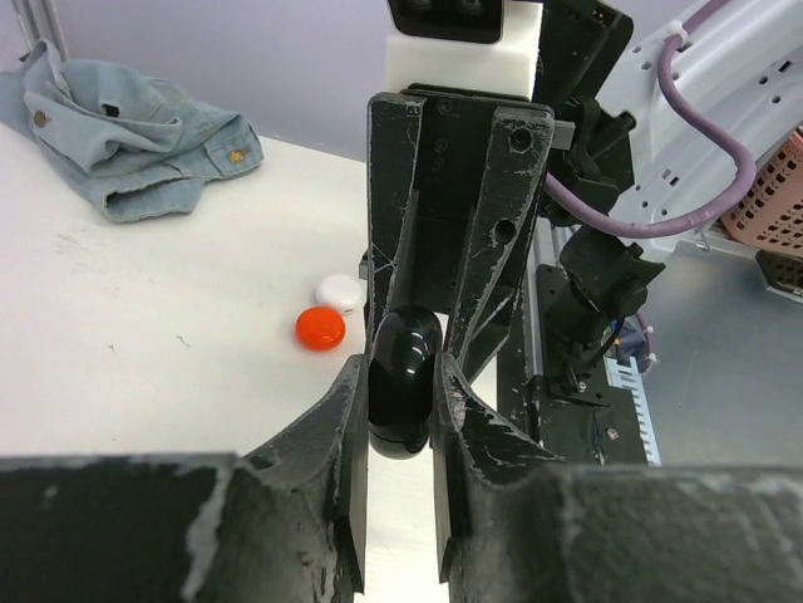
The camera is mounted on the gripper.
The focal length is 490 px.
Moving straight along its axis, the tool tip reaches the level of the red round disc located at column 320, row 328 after 20.3 centimeters.
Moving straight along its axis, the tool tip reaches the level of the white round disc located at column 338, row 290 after 25.4 centimeters.
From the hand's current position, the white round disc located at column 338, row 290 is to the left.
